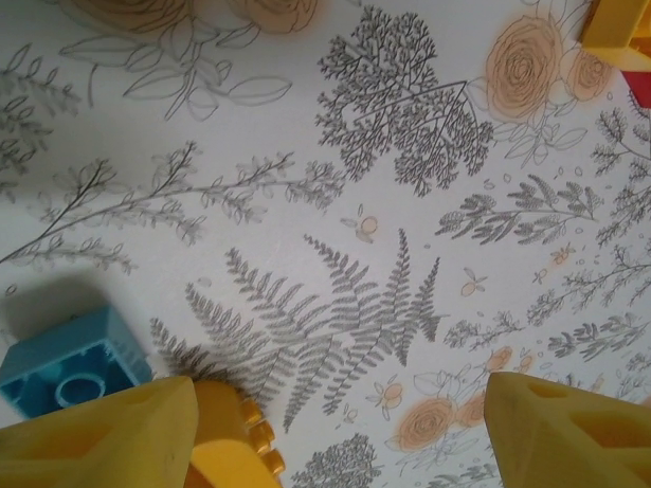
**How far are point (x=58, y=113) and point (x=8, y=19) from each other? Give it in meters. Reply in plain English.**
Measured point to point, point (x=58, y=113) and point (x=8, y=19) are 0.023 meters apart.

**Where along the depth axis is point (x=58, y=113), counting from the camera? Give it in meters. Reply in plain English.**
The range from the camera to point (x=58, y=113) is 0.115 meters.

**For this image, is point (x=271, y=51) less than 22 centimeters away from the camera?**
Yes

